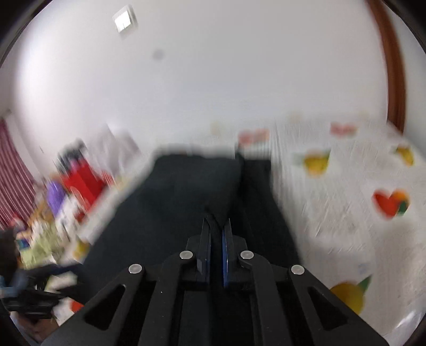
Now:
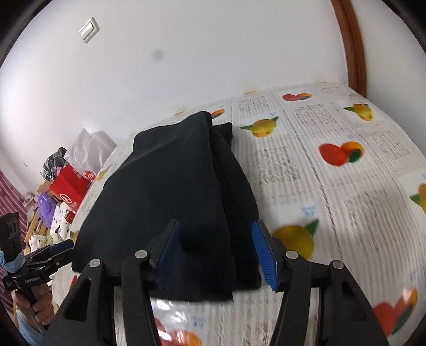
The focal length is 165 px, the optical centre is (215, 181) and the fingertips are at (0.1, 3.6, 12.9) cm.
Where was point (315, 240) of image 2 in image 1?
[365, 297]
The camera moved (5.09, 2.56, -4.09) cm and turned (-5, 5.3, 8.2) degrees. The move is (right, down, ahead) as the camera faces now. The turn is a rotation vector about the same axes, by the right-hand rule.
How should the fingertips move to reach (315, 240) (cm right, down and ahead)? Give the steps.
Same point in image 1: (365, 297)
Lens distortion: too large to triangulate
Depth by eye: about 14.0 cm
Right of the camera: about 10.3 cm
Down from the camera: about 6.1 cm
Offset = (right, down, depth) - fingertips = (10.3, 6.1, 14.0) - (0.1, 3.6, 12.9) = (10.2, 2.5, 1.1) cm
Between the fingers? no
